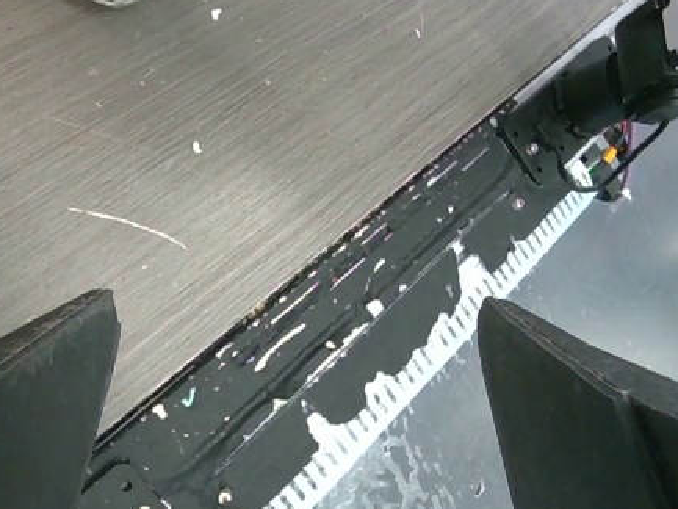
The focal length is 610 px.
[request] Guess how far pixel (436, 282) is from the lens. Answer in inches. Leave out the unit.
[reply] 19.9
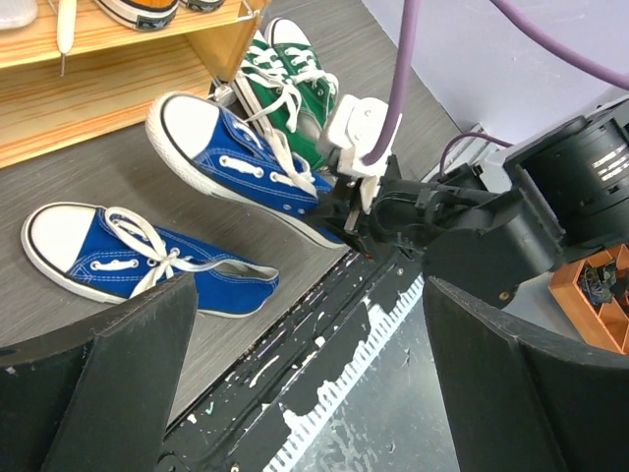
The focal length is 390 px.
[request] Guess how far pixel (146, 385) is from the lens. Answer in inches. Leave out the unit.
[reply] 4.0
